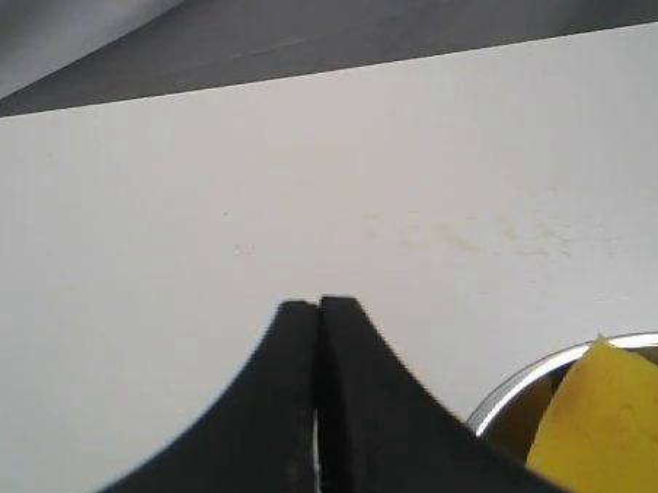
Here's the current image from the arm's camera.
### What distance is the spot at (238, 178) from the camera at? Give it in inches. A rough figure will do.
21 inches

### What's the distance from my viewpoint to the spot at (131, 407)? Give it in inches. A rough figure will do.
14 inches

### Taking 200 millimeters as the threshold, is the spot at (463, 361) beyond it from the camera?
yes

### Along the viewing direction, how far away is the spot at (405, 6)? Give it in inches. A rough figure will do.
47 inches

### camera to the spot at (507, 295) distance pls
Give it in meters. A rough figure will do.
0.41 meters

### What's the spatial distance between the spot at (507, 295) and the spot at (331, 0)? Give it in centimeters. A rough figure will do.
87 centimeters

